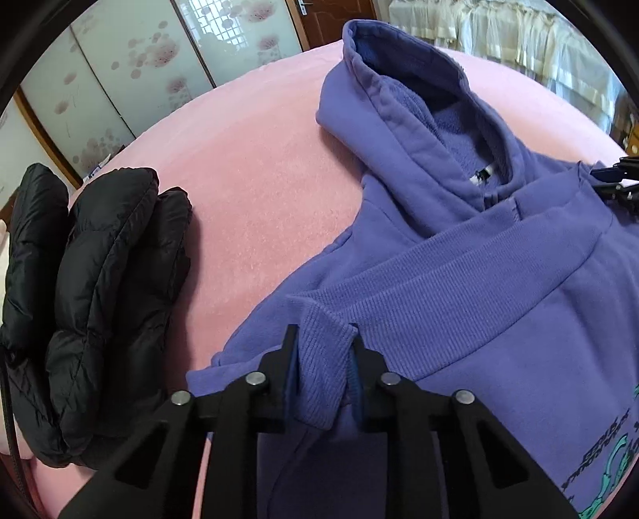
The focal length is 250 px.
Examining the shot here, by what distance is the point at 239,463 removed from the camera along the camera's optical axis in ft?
0.14

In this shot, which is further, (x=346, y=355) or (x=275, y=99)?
(x=275, y=99)

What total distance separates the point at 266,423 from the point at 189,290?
17.8 cm

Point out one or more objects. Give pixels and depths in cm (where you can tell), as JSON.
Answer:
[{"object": "pink bed", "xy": [256, 192], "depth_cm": 25.1}, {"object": "black jacket", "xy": [92, 304]}, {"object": "ribbed cuff", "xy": [324, 359], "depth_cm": 10.0}, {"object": "ribbed hem", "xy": [459, 280], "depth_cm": 11.8}]

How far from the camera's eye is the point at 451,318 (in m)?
0.11

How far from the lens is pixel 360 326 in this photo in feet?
0.39

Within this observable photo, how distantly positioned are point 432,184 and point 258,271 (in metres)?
0.15

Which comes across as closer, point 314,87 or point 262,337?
point 262,337

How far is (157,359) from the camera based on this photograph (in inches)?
5.47

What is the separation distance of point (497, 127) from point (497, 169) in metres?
0.04

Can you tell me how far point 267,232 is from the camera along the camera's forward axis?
0.21 meters

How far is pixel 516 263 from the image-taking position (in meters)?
0.11

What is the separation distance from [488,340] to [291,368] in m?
0.10

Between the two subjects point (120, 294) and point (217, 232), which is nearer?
point (120, 294)

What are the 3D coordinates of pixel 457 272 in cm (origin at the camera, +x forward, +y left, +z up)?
(12.0, -7.6, 0.0)

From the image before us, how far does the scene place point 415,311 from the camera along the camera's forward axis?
0.12 meters

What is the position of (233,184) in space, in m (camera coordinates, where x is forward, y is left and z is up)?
(0.273, 0.104, 0.106)

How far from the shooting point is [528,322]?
3.86 inches
